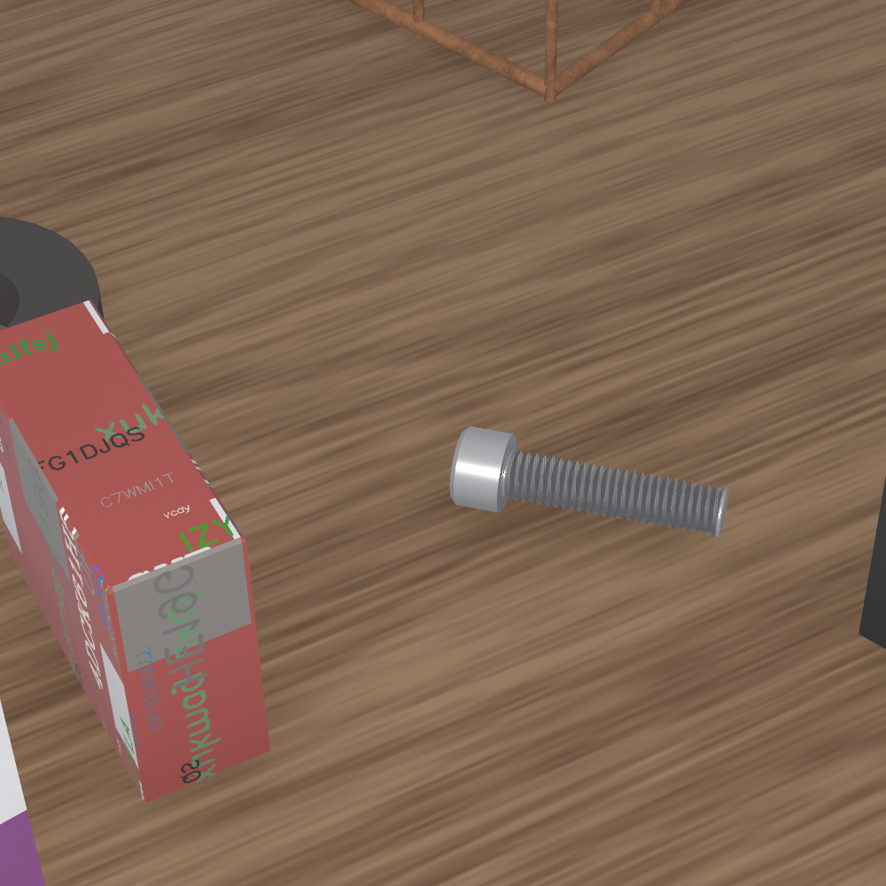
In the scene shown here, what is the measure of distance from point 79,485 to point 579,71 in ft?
0.843

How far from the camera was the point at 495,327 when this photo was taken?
57.7 cm

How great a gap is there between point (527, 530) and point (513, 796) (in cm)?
7.6

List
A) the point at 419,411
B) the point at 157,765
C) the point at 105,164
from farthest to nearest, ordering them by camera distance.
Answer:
the point at 105,164 > the point at 419,411 > the point at 157,765

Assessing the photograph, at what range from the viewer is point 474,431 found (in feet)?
1.719

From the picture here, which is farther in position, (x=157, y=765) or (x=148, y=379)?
(x=148, y=379)

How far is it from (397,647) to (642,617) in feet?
0.181

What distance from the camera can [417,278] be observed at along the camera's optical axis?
591 mm

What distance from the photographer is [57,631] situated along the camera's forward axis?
1.639ft

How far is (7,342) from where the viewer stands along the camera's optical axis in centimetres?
47.6

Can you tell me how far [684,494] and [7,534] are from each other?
15.4 centimetres

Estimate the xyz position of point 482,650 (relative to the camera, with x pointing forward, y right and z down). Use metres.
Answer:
(0.501, 0.009, 0.046)

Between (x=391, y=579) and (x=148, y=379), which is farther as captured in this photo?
(x=148, y=379)

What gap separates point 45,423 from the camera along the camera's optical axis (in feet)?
1.504

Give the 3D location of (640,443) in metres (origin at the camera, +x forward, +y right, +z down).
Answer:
(0.546, 0.047, 0.000)

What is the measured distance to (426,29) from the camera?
0.663m

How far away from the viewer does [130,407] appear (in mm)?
461
